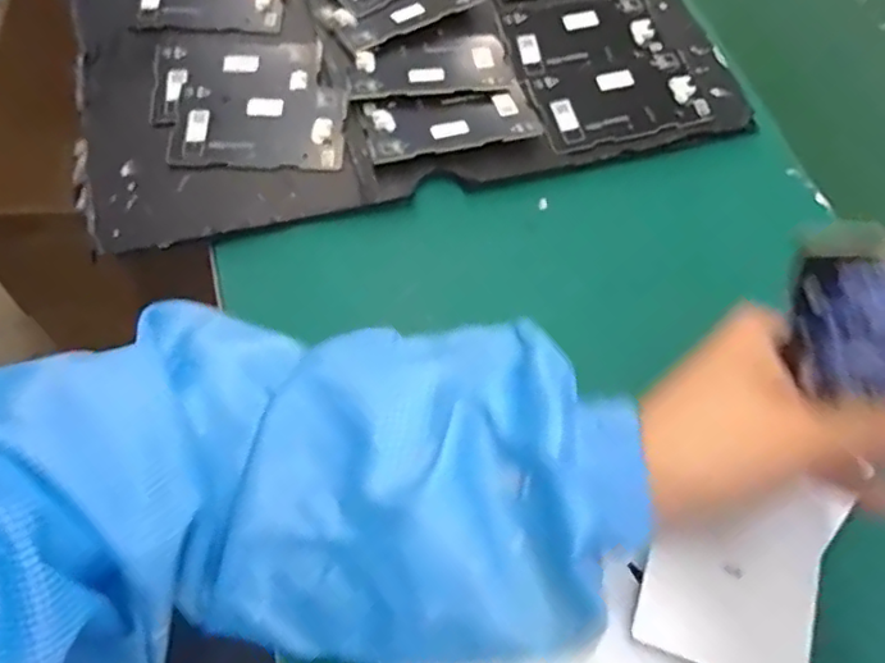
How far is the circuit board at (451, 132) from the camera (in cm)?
43.1
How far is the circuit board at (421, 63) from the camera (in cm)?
45.1
